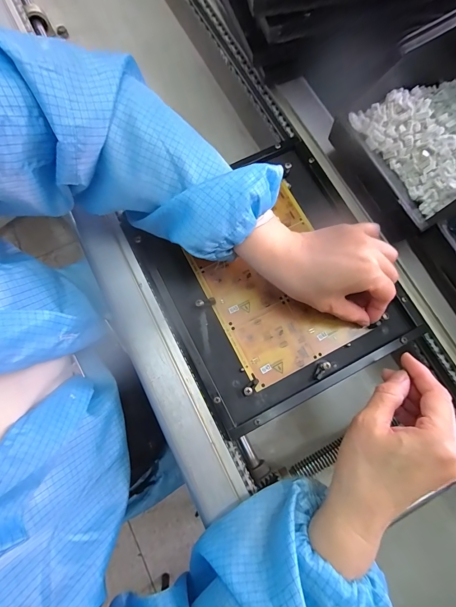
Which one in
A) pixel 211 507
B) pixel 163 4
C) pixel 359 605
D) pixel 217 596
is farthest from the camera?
pixel 163 4

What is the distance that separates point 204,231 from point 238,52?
1.098 feet

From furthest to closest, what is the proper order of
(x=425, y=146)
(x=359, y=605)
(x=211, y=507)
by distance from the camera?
(x=425, y=146) > (x=211, y=507) > (x=359, y=605)

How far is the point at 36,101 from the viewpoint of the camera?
0.21m

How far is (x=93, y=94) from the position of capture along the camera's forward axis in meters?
0.22

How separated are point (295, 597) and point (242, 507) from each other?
0.242ft

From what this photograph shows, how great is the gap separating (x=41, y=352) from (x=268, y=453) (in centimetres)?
29.5

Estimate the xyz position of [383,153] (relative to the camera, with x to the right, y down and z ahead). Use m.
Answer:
(0.164, -0.158, 0.321)

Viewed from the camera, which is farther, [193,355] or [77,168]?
[193,355]

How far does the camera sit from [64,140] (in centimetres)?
21.5

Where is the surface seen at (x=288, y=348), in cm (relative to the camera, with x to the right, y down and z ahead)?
(6.3, 4.7, 31.6)

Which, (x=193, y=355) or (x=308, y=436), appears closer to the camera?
(x=193, y=355)

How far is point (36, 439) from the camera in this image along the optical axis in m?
0.22

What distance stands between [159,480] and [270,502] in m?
0.25

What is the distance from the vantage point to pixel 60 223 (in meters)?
1.11

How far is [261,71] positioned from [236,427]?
408 millimetres

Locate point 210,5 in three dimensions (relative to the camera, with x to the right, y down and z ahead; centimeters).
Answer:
(-2.5, -42.5, 43.9)

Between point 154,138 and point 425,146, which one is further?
point 425,146

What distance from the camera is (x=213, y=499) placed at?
10.89 inches

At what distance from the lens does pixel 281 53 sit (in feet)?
1.17

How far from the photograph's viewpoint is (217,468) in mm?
285

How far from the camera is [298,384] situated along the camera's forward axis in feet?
1.01

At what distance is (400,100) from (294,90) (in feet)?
0.47
